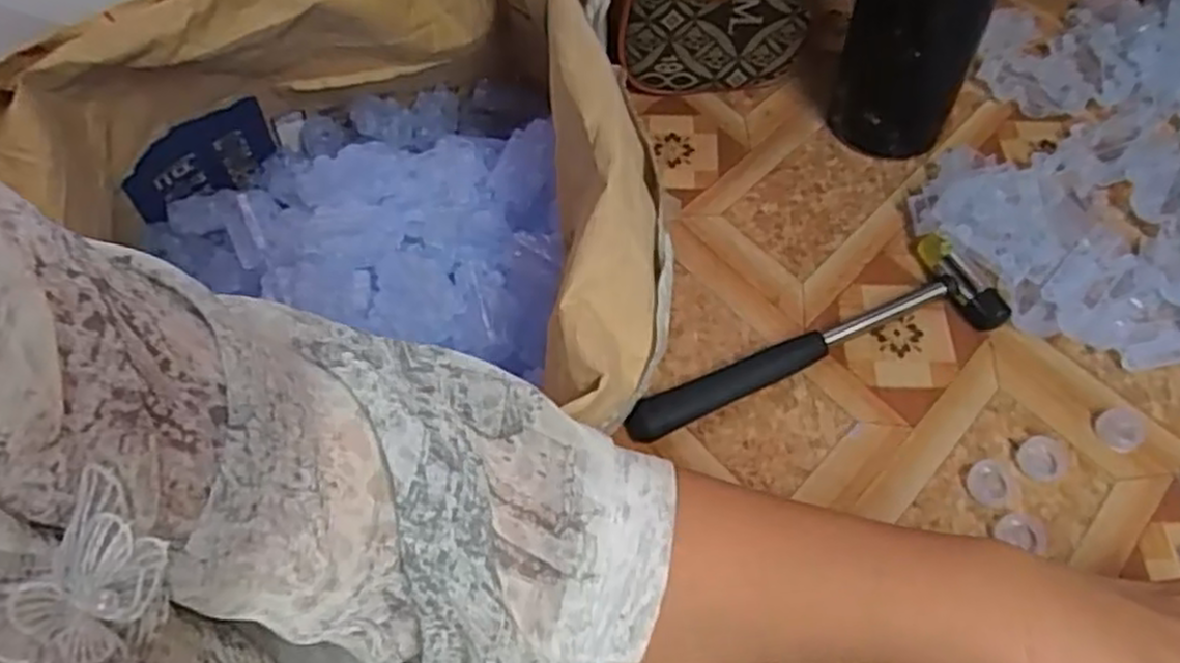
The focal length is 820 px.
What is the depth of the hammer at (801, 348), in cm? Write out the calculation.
Opposite edges: (626, 416), (1000, 292)
Real size across the view ≈ 20.5 cm
Apparent size = sqrt((1000 - 626)^2 + (416 - 292)^2) = 394 px
Distance = focal length * real size / apparent size = 820 * 20.5 / 394 = 42.7 cm
